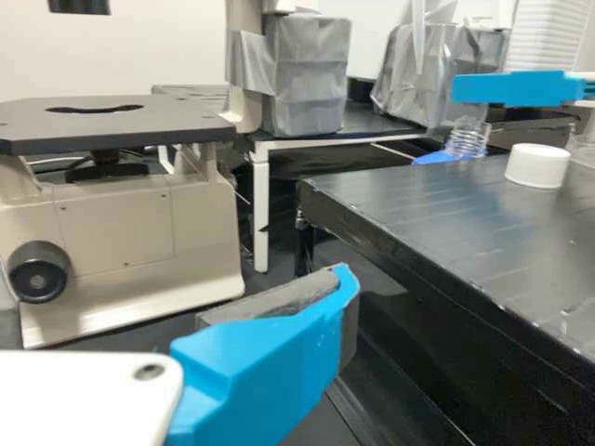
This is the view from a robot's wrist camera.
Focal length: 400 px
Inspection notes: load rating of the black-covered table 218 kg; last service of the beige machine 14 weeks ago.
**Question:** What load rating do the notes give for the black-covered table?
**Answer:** 218 kg

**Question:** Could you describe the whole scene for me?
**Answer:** A blue gripper finger with a dark grey pad reaches in from the bottom, next to a black-covered table with a white cap on it. At the right, another blue piece is beside a clear, ridged plastic item. Behind them are a beige piece of equipment with a dark flat top and a round black knob, and some objects wrapped in grey plastic.

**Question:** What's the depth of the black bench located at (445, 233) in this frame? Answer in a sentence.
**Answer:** I'd estimate 0.224 m.

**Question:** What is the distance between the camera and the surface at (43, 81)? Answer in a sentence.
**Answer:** I'd estimate 0.839 m.

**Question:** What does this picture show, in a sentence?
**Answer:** It shows a blue gripper near a black-covered table with a white cap on it, with a beige machine and plastic-wrapped objects in the background.

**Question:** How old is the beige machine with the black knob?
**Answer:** I can't tell its age from the photo.

